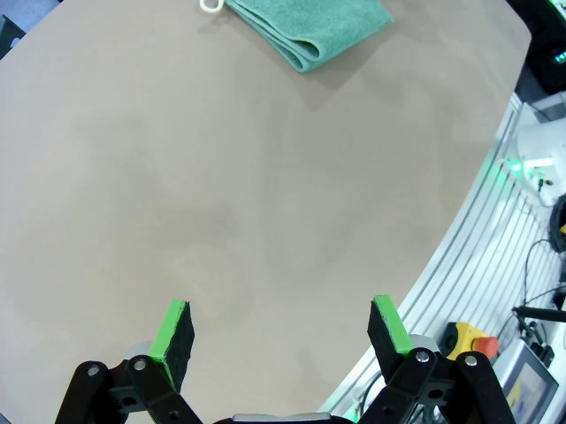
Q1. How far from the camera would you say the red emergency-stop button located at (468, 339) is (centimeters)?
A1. 47.2 cm

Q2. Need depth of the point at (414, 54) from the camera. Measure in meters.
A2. 0.396 m

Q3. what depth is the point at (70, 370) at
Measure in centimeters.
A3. 26.3 cm

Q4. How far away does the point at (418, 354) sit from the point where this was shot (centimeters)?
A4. 9.4 cm

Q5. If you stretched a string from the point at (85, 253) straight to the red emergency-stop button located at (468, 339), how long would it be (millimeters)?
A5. 588 mm

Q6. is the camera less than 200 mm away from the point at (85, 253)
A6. no

